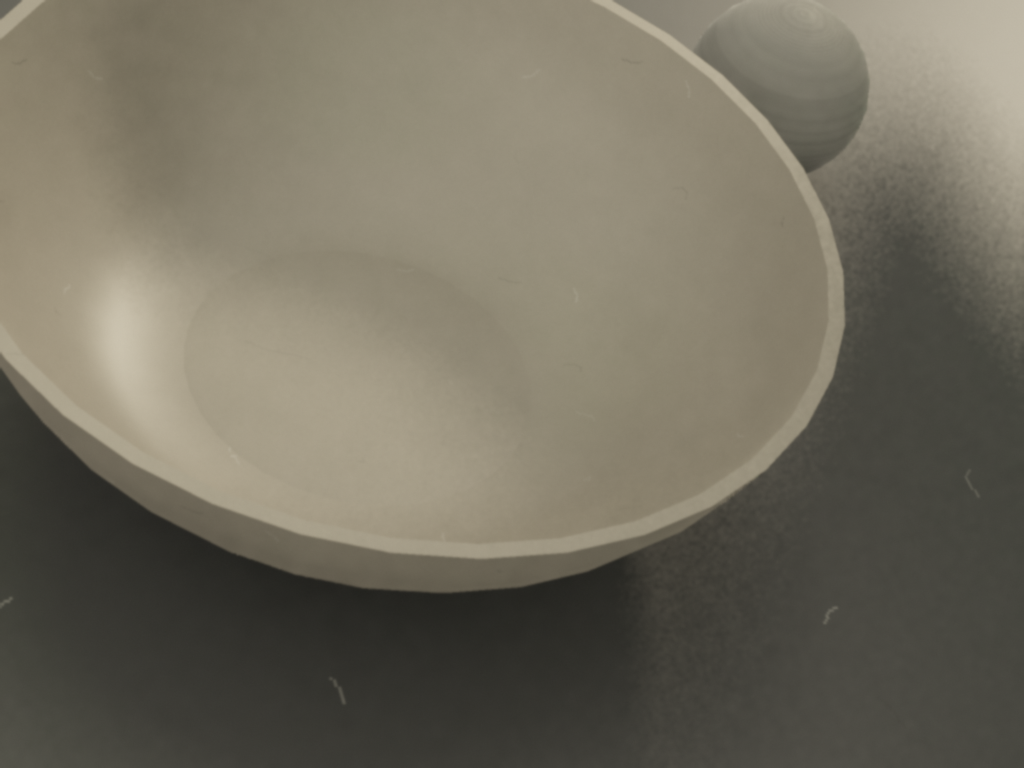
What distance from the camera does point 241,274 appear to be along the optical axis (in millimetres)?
486

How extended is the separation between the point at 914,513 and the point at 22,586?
0.17 meters

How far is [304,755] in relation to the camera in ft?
1.36

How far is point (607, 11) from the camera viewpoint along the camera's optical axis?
498 mm

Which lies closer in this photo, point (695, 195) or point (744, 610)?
point (744, 610)

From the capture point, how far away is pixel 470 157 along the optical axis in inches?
20.00

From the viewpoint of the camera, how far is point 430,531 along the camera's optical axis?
449 mm

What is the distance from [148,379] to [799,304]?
121 mm

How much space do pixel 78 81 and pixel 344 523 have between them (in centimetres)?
10.2

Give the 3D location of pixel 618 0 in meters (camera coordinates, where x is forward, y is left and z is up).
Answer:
(0.584, -0.025, 0.090)

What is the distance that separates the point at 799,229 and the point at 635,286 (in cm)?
3.9

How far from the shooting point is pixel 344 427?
0.46m

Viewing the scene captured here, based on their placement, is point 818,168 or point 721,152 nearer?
point 721,152

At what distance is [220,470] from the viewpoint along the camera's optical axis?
1.470ft

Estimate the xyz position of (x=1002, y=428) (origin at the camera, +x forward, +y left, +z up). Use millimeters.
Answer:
(509, -101, -9)

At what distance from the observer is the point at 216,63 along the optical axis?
495 millimetres

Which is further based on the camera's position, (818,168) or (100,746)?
(818,168)

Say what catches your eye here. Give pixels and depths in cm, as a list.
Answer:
- ball [793, 72]: 52.0 cm
